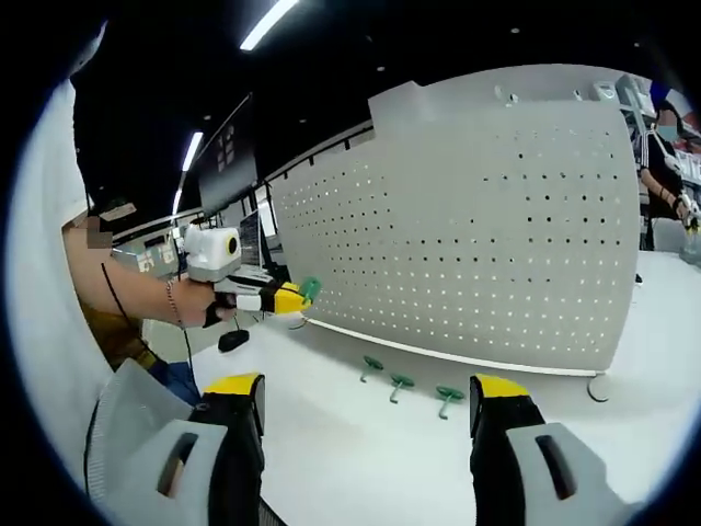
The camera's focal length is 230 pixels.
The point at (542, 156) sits 18.5 cm from the camera.
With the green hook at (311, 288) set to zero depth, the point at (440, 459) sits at -10.9 cm.
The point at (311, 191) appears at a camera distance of 44.9 cm.
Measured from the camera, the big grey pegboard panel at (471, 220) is 27.7 cm away.
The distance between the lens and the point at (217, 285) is 25.6 cm.
